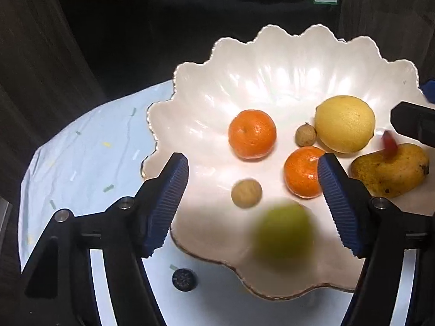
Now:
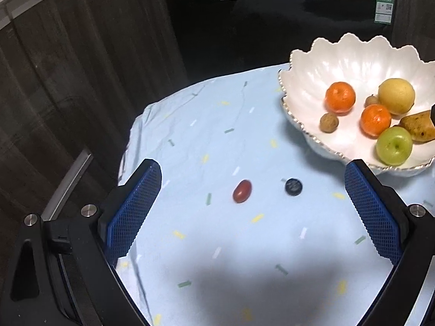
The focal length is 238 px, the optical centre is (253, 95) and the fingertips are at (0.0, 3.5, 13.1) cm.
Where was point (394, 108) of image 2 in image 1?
[341, 146]
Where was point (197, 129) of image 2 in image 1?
[77, 185]
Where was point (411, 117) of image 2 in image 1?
[369, 158]
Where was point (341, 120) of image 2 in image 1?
[255, 169]
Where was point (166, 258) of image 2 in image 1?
out of view
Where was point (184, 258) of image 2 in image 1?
out of view
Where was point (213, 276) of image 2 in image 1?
out of view
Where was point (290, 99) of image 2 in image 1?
[168, 146]
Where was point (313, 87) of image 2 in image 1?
[214, 115]
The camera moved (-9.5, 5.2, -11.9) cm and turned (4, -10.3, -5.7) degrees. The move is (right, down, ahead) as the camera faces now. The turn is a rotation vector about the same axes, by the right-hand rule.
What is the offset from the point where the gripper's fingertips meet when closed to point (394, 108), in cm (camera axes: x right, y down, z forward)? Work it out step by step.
Match in image 1: (341, 146)
Lens distortion: large, but it has little effect on this depth
With the camera's turn undone = (341, 146) rotated by (-4, 10.3, 5.7) degrees = (389, 181)
Disparity in y = 181 - 108 = 73 px
Pixels from centre = 181 - 95 = 86 px
Depth = (focal length * move down - pixels from centre * move ahead) / disparity = (238 * 5.2 - 86 * (-11.9)) / 73 = (1237.6 - (-1023.4)) / 73 = 2261 / 73 = 31.0 cm
Right of the camera: about 21.1 cm
Down from the camera: about 1.9 cm
Offset = (right, down, depth) - fingertips = (21.1, 1.9, 31.0) - (0.0, 3.5, 13.1) = (21.1, -1.6, 17.9) cm
Between the fingers? no
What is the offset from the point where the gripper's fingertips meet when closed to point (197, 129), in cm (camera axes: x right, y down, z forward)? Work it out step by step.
Match in image 1: (77, 185)
Lens distortion: too large to triangulate
Depth by eye: about 36.0 cm
Right of the camera = (x - centre x) * depth / focal length = (197 - 253) * 36.0 / 238 = -8.5 cm
Down from the camera = (y - centre y) * depth / focal length = (129 - 95) * 36.0 / 238 = 5.1 cm
Offset = (right, down, depth) - fingertips = (-8.5, 5.1, 36.0) - (0.0, 3.5, 13.1) = (-8.5, 1.6, 22.9) cm
Between the fingers? no
